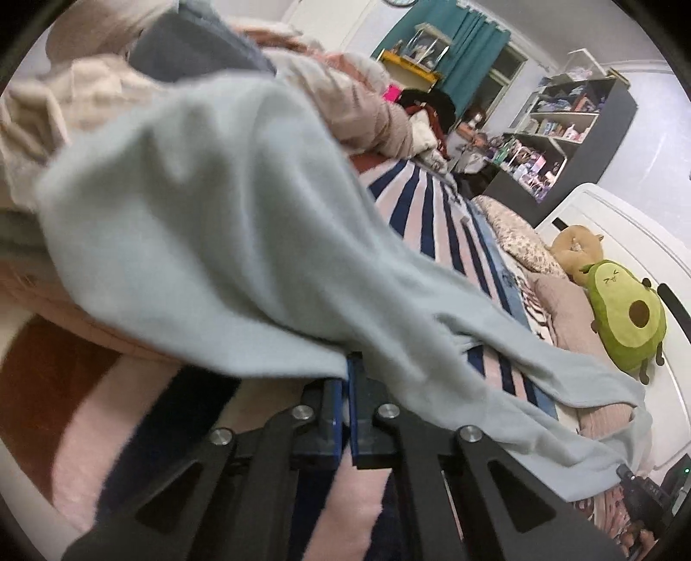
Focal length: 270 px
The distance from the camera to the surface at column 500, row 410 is 175 mm.
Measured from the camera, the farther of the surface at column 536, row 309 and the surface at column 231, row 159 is the surface at column 536, row 309.
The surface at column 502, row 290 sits 509 mm from the camera.
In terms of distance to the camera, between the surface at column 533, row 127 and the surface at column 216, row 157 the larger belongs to the surface at column 533, row 127.
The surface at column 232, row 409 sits 122 mm from the camera.
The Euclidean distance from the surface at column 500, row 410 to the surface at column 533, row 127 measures 2592 mm.
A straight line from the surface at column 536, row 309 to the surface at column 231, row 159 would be 711 mm long.
